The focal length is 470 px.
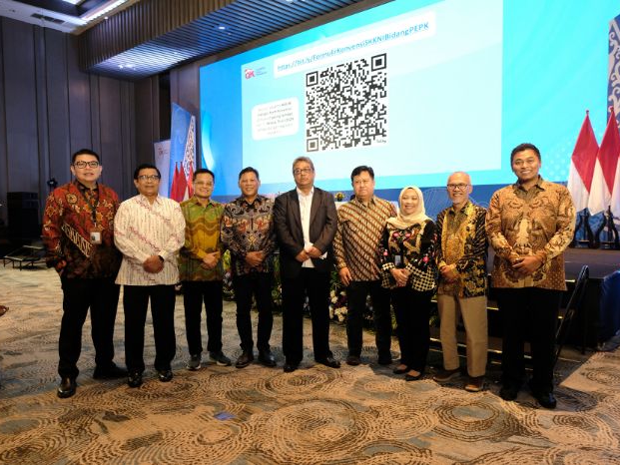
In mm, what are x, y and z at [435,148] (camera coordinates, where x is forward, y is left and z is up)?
(5893, -1601, 1073)

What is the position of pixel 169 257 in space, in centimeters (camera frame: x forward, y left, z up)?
(283, 84, -15)

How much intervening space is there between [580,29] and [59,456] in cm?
572

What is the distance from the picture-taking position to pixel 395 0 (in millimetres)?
6195

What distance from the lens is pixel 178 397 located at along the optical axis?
263 cm

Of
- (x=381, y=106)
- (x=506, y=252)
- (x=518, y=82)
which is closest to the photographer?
(x=506, y=252)

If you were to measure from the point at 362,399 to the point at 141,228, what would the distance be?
159cm

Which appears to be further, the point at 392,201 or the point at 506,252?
the point at 392,201

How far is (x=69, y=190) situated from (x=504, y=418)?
264 cm

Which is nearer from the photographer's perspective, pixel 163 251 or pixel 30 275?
pixel 163 251

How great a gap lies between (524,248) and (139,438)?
2.09 meters

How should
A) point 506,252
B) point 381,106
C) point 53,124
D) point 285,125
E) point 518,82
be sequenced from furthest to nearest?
point 53,124 → point 285,125 → point 381,106 → point 518,82 → point 506,252

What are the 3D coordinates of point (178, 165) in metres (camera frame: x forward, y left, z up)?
(10.23, 2.86, 1.46)

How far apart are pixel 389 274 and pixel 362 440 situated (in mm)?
1049

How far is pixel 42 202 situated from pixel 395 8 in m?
9.24

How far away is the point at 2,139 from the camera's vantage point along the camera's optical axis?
34.5 feet

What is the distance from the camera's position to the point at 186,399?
8.53 feet

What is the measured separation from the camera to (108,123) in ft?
39.1

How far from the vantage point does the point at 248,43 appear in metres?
8.76

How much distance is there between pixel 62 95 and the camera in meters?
11.2

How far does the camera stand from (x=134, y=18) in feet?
29.6

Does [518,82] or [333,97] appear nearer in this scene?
[518,82]

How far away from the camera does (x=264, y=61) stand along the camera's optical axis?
7.92 m
